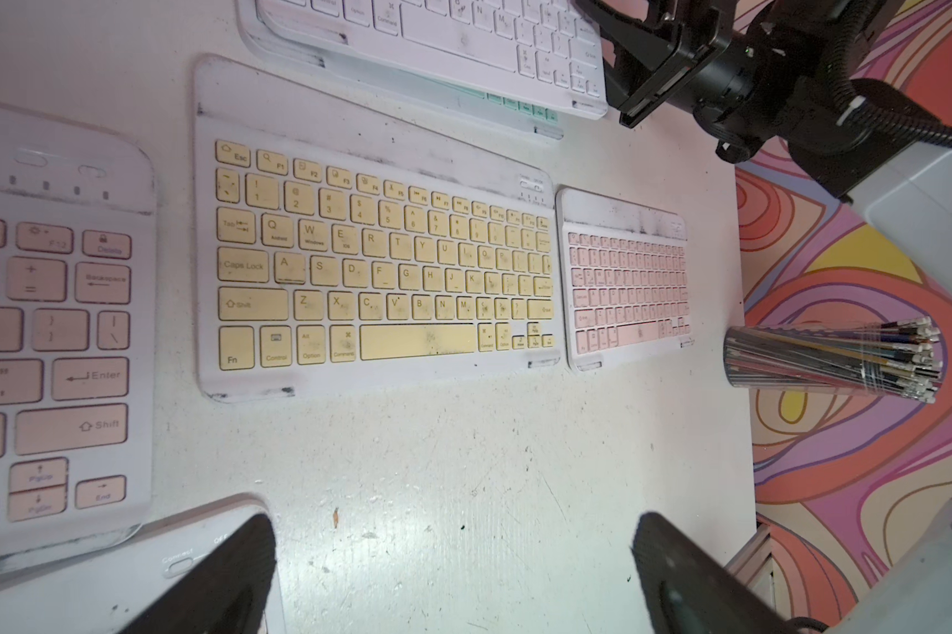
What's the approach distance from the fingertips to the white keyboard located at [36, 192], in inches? Around 3.2 inches forward.
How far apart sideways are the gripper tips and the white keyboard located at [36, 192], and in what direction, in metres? My estimate is 0.153 metres to the left.
